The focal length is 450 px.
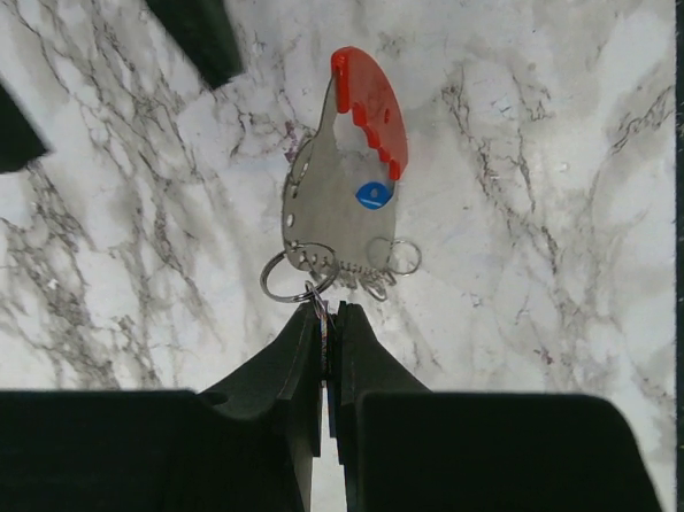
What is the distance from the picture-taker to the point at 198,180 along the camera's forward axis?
0.923 feet

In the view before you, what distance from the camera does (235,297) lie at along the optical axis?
0.300 meters

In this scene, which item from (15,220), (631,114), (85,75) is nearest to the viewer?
(631,114)

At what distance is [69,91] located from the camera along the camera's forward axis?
10.93 inches

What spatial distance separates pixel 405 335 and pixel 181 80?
207mm

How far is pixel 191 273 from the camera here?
11.82 inches

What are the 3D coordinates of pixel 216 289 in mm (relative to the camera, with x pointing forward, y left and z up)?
(301, 83, -23)

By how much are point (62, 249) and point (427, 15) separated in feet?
0.905

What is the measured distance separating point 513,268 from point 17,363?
36.5 centimetres

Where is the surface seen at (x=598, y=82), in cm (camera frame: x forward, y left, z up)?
(23.3, -13.6, 9.2)

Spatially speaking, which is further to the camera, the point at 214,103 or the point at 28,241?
the point at 28,241

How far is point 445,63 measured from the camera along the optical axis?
0.794ft

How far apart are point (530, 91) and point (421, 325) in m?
0.150

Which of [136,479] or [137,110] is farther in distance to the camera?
[137,110]

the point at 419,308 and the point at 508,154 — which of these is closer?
the point at 508,154

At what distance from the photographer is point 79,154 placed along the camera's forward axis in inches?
11.34

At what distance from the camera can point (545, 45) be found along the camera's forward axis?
232mm

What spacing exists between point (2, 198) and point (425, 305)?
29.0 centimetres

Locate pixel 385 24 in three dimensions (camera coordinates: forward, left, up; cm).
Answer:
(24.1, -2.4, 12.4)

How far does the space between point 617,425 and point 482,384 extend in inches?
10.99

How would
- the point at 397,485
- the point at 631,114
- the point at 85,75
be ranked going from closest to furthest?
the point at 397,485 → the point at 631,114 → the point at 85,75

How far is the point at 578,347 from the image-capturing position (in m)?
0.275

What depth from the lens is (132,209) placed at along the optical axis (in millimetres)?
294
